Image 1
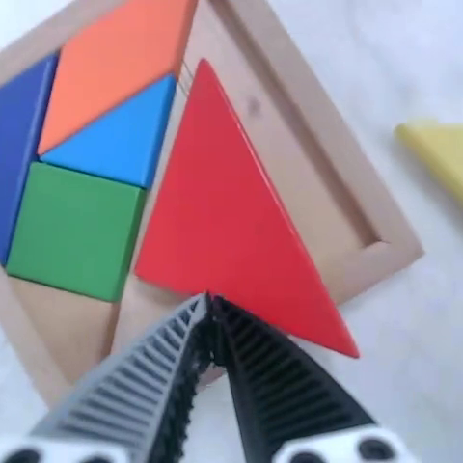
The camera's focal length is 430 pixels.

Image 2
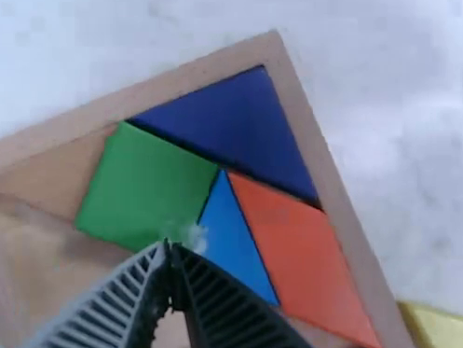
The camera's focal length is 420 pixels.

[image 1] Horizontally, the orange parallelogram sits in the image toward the left.
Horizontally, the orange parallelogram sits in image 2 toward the right.
